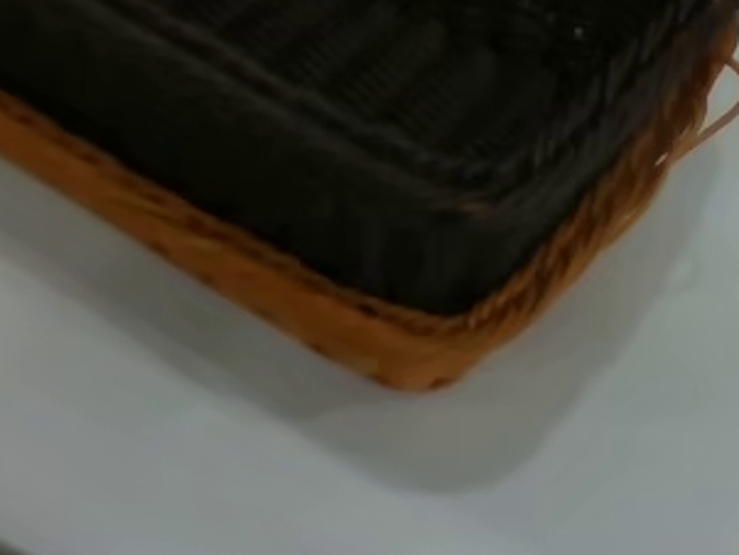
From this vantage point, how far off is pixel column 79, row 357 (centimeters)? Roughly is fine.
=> ~52 cm
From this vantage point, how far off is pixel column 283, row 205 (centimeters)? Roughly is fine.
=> ~43 cm
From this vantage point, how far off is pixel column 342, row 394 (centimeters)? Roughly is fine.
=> ~51 cm
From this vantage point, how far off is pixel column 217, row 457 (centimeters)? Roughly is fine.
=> ~50 cm
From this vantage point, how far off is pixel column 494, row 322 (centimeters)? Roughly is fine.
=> ~44 cm
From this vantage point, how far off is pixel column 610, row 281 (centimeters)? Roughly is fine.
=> ~54 cm
